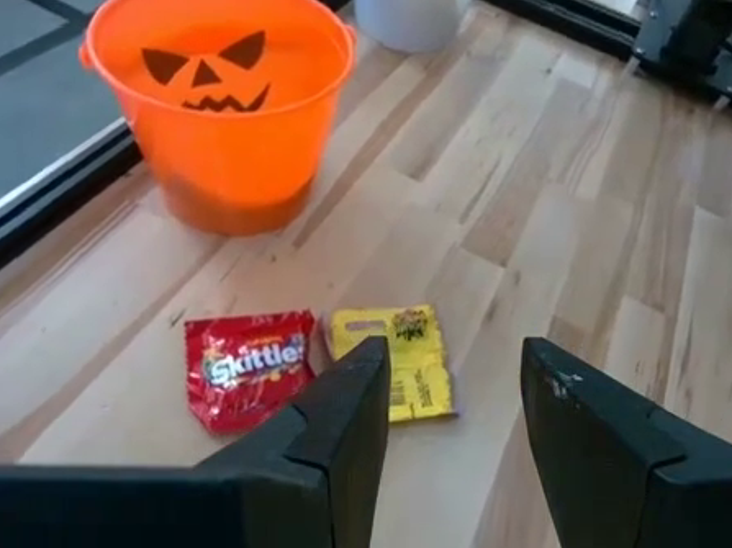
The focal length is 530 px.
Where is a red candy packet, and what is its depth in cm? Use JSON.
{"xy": [248, 350], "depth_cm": 30.8}
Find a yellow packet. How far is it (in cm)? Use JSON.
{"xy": [406, 324], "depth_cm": 33.8}
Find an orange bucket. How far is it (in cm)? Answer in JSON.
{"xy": [221, 53], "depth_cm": 37.9}
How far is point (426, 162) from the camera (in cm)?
44.8
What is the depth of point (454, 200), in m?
0.429
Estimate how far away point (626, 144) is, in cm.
51.8
